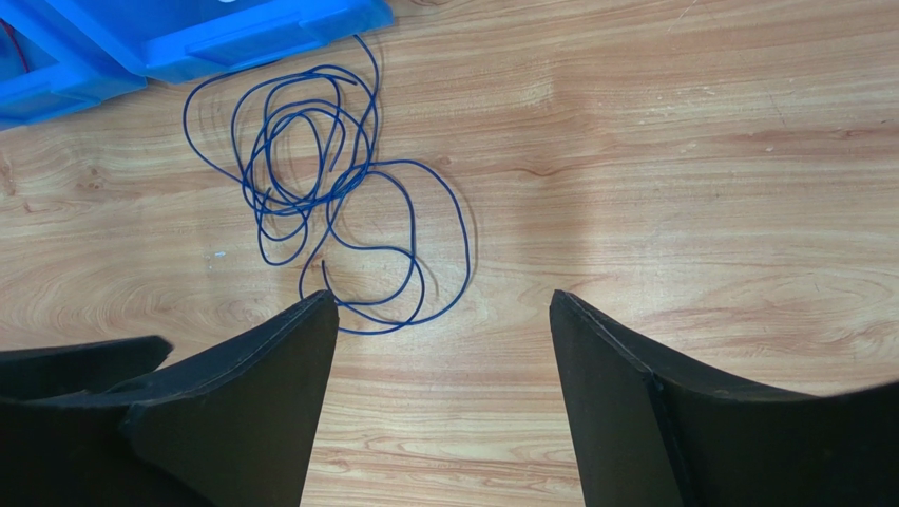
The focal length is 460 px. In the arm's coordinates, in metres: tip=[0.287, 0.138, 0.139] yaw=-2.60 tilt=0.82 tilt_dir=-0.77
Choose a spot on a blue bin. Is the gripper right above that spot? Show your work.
Blue bin: pixel (179, 41)
Spot straight below the gripper: (500, 259)
Gap right in the picture ≈ -0.170 m
Gap up in the picture ≈ 0.123 m
Picture right, in the arm's axes = (cos(yaw), sin(yaw)) = (cos(-2.60), sin(-2.60)) = (-0.857, -0.516)
Picture up, in the arm's axes = (-sin(yaw), cos(yaw)) = (0.516, -0.857)
Move = gap right * picture right + gap up * picture up = -0.170 * (-0.857, -0.516) + 0.123 * (0.516, -0.857) = (0.209, -0.018) m
New position = tip + move = (0.287, 0.138) + (0.209, -0.018) = (0.496, 0.120) m
Distance to move = sqrt(0.209^2 + (-0.018)^2) = 0.210 m
Lined up (within 0.02 m)? 0.210 >= 0.02, so no
